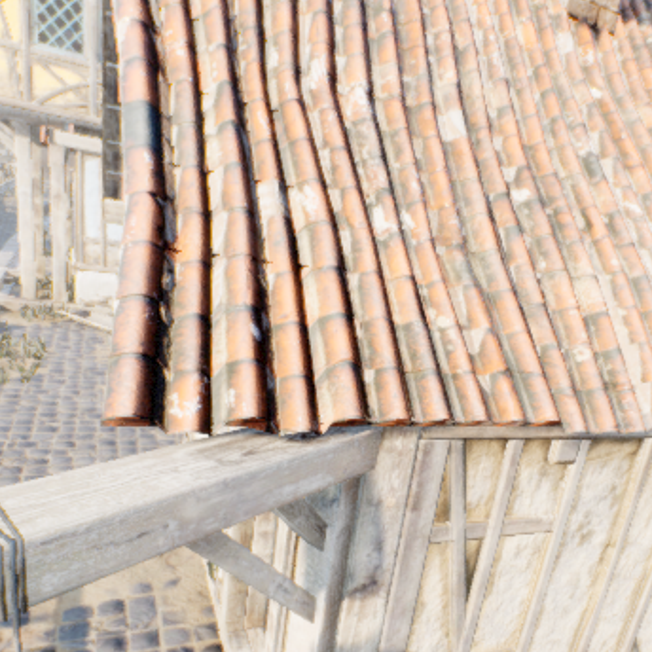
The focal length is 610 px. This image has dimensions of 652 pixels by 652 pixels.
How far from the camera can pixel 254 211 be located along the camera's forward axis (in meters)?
2.64

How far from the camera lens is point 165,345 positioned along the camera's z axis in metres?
2.22

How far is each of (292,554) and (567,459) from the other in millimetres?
1575

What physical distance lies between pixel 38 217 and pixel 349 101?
15.6m

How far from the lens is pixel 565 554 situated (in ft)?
9.77

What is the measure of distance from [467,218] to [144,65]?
1499mm

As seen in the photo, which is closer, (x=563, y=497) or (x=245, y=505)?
(x=245, y=505)

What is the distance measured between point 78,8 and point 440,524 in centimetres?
1355

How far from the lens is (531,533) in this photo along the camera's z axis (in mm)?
2824

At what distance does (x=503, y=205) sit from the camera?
10.4 feet

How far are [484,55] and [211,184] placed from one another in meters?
2.15

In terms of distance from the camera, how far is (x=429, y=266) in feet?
9.00

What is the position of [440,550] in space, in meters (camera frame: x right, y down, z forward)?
(0.55, 1.07, 2.70)

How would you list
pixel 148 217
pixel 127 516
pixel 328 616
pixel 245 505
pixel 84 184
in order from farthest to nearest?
pixel 84 184
pixel 328 616
pixel 148 217
pixel 245 505
pixel 127 516

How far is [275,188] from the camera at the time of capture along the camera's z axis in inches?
106

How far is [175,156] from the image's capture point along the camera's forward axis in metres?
2.69

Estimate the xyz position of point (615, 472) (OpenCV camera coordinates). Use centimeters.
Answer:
(153, 77, 293)

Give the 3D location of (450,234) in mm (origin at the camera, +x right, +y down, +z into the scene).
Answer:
(601, -414, 2895)

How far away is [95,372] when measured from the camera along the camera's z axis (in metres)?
11.4

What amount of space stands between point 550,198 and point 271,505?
2.38 metres

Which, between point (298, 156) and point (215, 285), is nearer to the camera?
point (215, 285)

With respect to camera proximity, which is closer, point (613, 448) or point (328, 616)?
point (328, 616)

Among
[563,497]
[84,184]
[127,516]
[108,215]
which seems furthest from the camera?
[84,184]
